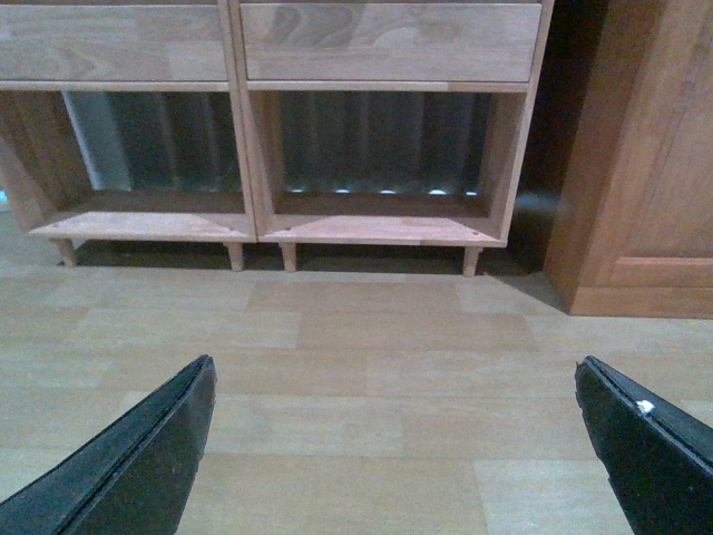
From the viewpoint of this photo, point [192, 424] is 87 millimeters away.
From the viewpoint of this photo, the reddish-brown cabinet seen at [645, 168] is 834 millimeters away.
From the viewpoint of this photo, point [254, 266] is 1147 millimeters away.
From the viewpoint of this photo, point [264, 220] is 1137 millimeters away.
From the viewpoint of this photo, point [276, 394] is 789 millimeters away.
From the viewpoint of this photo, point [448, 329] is 940 millimeters away.
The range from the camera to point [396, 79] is 888 millimeters.
